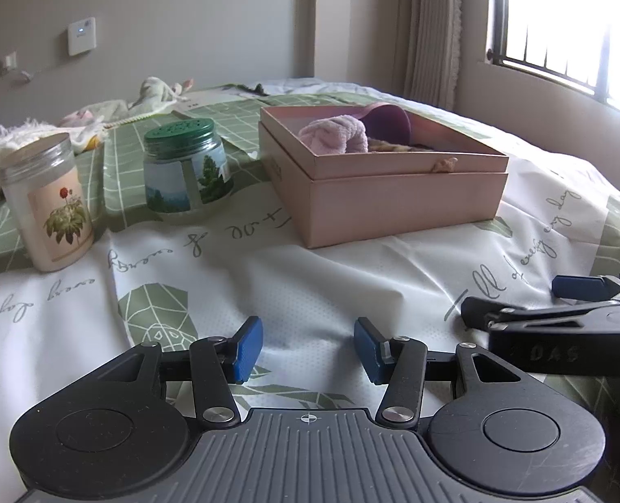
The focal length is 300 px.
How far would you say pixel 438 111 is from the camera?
0.808m

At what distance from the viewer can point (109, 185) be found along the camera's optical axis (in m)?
0.304

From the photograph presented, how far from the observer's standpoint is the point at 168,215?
24.3 cm

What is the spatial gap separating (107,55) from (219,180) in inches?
51.56

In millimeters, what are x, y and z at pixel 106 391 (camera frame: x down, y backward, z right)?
(35, -59, -52)

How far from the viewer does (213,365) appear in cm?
8.0

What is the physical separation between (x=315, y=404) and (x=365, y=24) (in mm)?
1980

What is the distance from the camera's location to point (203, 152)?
0.232m

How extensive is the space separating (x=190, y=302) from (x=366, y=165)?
144mm

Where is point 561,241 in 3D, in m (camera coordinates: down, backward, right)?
(-0.011, -0.230, 0.254)

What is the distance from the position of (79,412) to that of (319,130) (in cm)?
25.1

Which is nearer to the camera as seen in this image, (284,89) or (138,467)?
(138,467)

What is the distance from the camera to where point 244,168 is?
342mm

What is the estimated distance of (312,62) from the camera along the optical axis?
4.586ft

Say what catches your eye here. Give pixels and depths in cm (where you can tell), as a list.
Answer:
- pink box (392, 196): 21.6 cm
- fluffy pink scrunchie (335, 135): 24.1 cm
- window (567, 38)
- green-lidded jar (187, 172): 22.9 cm
- flower label (48, 204): 16.9 cm

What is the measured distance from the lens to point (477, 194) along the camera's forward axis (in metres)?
0.247

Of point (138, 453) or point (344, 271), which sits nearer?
point (138, 453)

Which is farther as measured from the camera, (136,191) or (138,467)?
(136,191)
